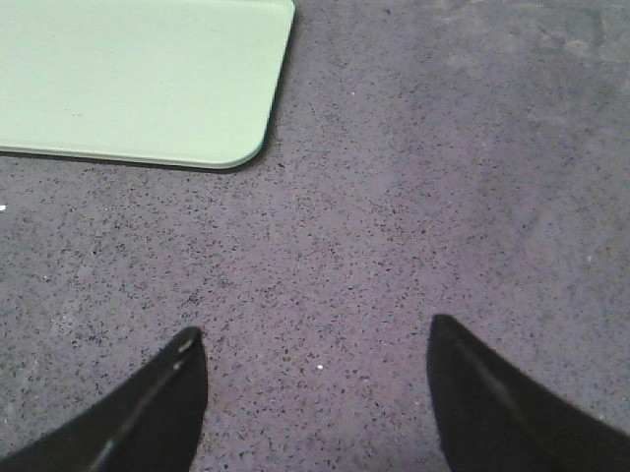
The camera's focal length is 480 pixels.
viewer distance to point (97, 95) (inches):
17.4
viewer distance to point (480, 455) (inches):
3.4
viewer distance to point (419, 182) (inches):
15.0
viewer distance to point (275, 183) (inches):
14.9
